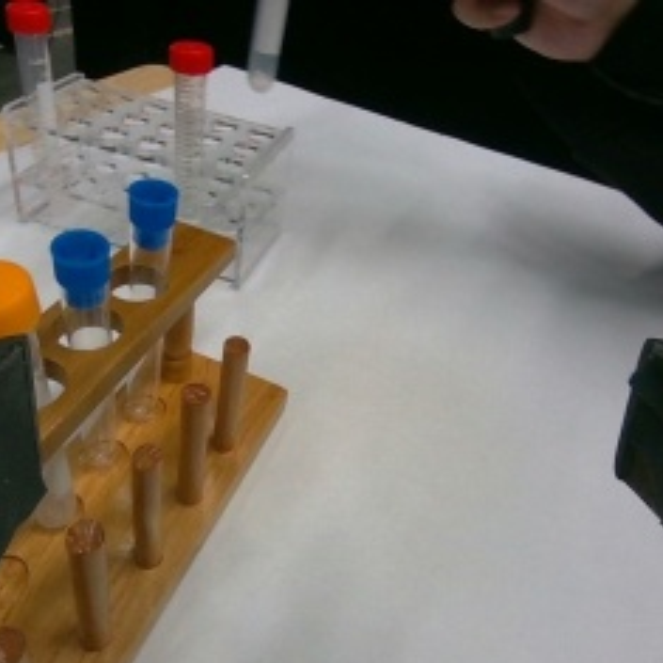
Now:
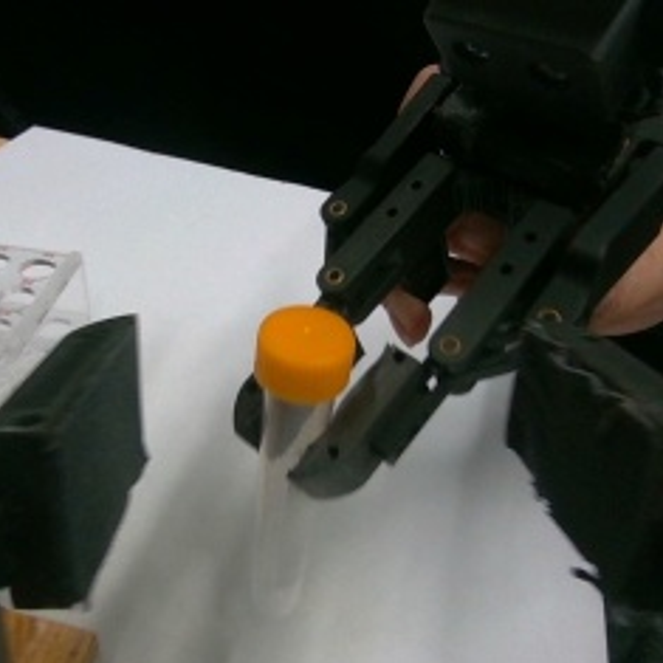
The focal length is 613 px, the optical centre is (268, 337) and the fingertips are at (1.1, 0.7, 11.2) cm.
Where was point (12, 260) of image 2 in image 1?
[239, 128]
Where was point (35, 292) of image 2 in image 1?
[258, 149]
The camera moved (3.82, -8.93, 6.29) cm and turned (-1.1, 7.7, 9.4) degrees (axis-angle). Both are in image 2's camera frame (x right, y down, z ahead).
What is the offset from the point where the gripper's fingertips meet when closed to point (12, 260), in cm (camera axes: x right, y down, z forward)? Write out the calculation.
Same point in image 1: (239, 128)
Lens distortion: small
Corrected for the turn = (239, 128) rotated by (1.1, -7.7, -9.4) degrees = (119, 125)
Shift in y = 125 - 260 = -135 px
Pixels from centre = 125 - 337 = -212 px
Depth = (focal length * move down - pixels from centre * move ahead) / shift = (613 * (-8.93) - (-212) * 6.29) / (-135) = (-5474.09 - (-1333.48)) / (-135) = -4140.61 / (-135) = 30.7 cm
Right of the camera = (x - centre x) * depth / focal length = (12 - 268) * 30.7 / 613 = -12.8 cm
Down from the camera = (y - centre y) * depth / focal length = (260 - 337) * 30.7 / 613 = -3.9 cm
Offset = (right, down, depth) - fingertips = (-12.8, -3.9, 30.7) - (1.1, 0.7, 11.2) = (-13.9, -4.6, 19.5) cm
Between the fingers? no
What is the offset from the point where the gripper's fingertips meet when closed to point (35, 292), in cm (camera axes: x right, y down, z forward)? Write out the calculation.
Same point in image 1: (258, 149)
Lens distortion: small
Corrected for the turn = (258, 149) rotated by (1.1, -7.7, -9.4) degrees = (143, 144)
Shift in y = 144 - 292 = -148 px
Pixels from centre = 144 - 337 = -193 px
Depth = (focal length * move down - pixels from centre * move ahead) / shift = (613 * (-8.93) - (-193) * 6.29) / (-148) = (-5474.09 - (-1213.97)) / (-148) = -4260.12 / (-148) = 28.8 cm
Right of the camera = (x - centre x) * depth / focal length = (35 - 268) * 28.8 / 613 = -10.9 cm
Down from the camera = (y - centre y) * depth / focal length = (292 - 337) * 28.8 / 613 = -2.1 cm
Offset = (right, down, depth) - fingertips = (-10.9, -2.1, 28.8) - (1.1, 0.7, 11.2) = (-12.0, -2.8, 17.6) cm
Between the fingers? no
